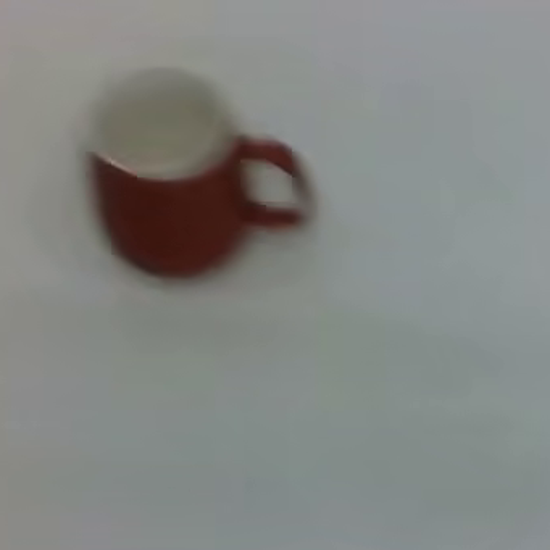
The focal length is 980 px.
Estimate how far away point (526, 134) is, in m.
0.59
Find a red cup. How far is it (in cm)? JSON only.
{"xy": [168, 150], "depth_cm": 50.8}
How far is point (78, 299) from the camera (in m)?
0.53
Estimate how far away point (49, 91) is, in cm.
59.8
